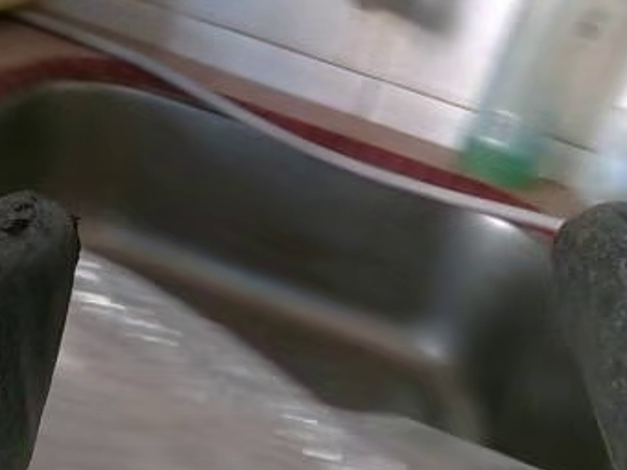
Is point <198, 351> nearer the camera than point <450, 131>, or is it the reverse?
Point <198, 351>.
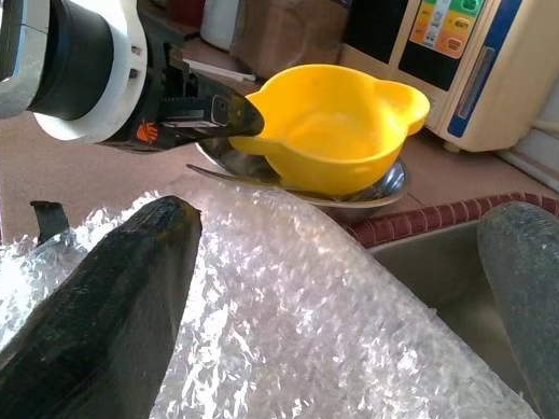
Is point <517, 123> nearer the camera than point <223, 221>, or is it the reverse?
Point <223, 221>.
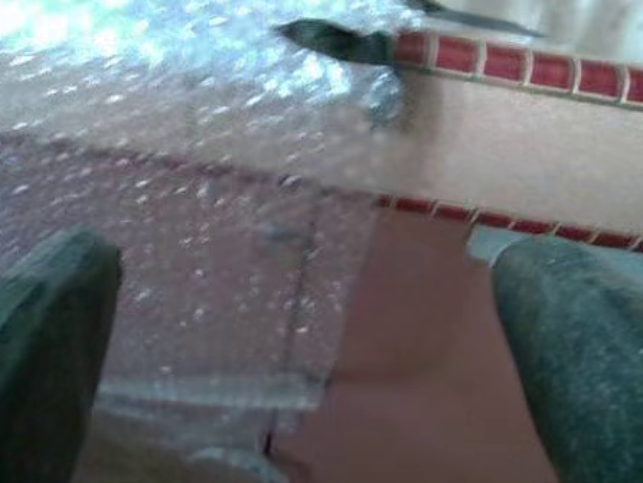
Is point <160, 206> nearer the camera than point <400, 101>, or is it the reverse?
Point <400, 101>.
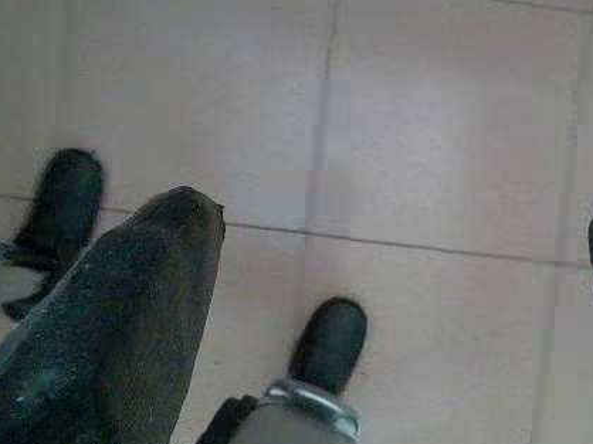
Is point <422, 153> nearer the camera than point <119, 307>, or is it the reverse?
Point <119, 307>.
